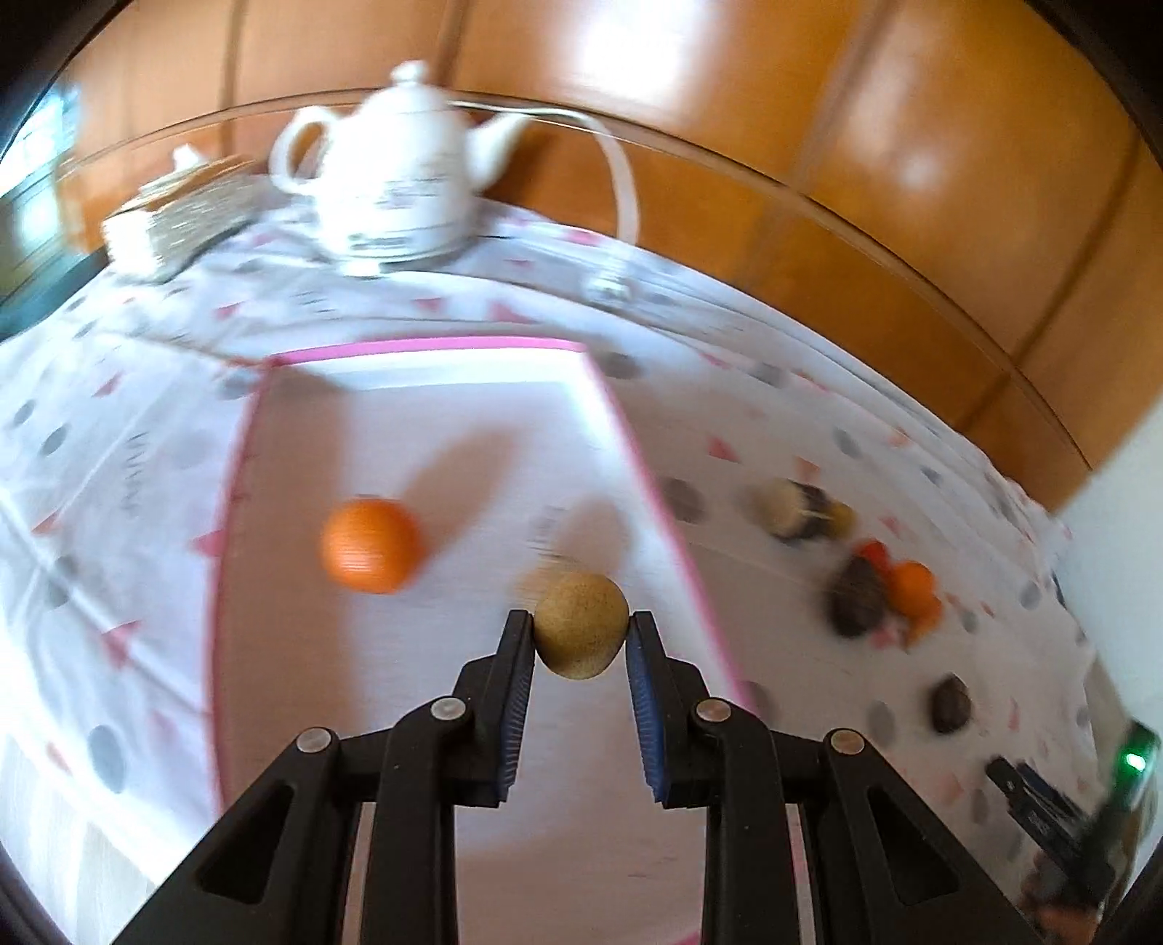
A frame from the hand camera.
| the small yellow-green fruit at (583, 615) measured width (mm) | 24 |
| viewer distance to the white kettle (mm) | 265 |
